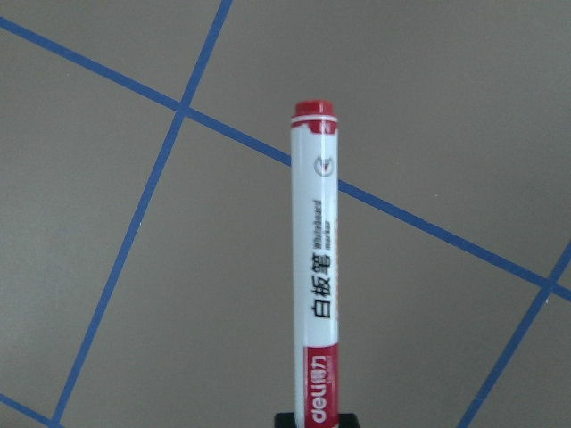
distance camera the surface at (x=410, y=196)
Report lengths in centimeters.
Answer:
41.0 centimeters
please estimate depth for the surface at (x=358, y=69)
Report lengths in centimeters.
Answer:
39.7 centimeters
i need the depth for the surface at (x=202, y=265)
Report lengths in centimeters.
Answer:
44.4 centimeters
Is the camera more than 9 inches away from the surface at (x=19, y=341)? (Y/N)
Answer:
Y
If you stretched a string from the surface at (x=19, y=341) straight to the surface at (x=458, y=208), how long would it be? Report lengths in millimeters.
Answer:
511 millimeters
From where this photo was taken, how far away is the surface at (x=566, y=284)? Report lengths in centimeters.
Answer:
40.6 centimeters
